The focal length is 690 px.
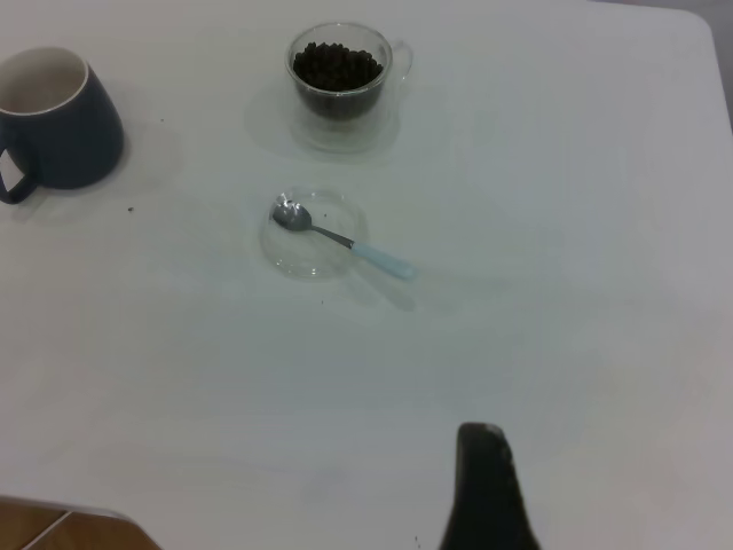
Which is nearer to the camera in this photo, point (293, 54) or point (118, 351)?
point (118, 351)

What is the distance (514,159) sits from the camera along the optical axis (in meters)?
0.609

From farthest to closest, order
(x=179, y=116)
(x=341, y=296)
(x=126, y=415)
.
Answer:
(x=179, y=116) → (x=341, y=296) → (x=126, y=415)

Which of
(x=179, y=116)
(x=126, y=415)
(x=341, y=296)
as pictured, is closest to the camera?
(x=126, y=415)

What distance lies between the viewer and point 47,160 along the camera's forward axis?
1.796 ft

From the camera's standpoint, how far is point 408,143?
62.0 cm

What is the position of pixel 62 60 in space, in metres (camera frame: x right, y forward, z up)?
(-0.234, 0.553, 0.174)

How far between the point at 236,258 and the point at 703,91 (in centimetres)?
45.7

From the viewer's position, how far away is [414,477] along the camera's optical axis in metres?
0.463

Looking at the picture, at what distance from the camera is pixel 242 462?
0.468 metres

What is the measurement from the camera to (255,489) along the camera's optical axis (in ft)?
1.504

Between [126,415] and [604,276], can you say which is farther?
[604,276]

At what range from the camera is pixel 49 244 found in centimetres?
56.0

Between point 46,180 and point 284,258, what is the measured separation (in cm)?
20.4

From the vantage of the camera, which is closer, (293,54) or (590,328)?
(590,328)

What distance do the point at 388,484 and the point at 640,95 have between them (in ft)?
1.416

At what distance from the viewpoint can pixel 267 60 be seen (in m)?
0.676

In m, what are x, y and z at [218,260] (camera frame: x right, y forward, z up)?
(-0.113, 0.553, 0.016)

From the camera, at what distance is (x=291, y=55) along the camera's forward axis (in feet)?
1.872

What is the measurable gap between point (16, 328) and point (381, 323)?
27.0 cm

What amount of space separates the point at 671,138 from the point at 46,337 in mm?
543

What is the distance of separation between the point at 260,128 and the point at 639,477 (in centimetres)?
41.6

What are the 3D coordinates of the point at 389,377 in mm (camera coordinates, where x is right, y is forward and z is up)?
(21, 500, -69)
